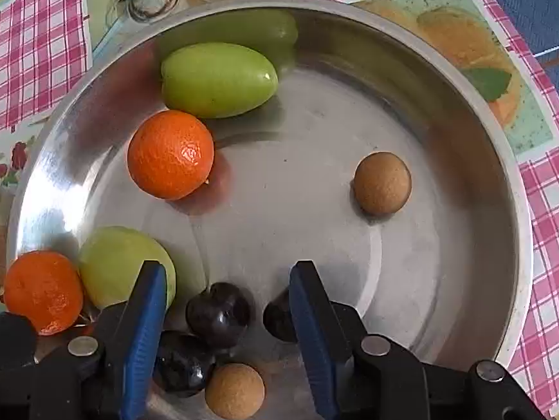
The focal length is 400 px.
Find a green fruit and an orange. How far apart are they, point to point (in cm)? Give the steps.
Green fruit: pixel (206, 78), depth ~ 17.5 cm
Orange: pixel (170, 151), depth ~ 16.7 cm
Difference in the image plane ~ 3.6 cm
Depth difference = 17.5 - 16.7 = 0.8 cm
Total distance = sqrt(difference in the image plane**2 + depth difference**2) = sqrt(3.6**2 + 0.8**2) = 3.7 cm
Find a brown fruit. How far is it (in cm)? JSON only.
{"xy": [381, 183], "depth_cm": 15.5}
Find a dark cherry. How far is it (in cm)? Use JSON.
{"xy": [217, 314], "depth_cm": 15.4}
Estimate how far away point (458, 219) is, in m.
0.153
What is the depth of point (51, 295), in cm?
14.5
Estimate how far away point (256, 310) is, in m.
0.171
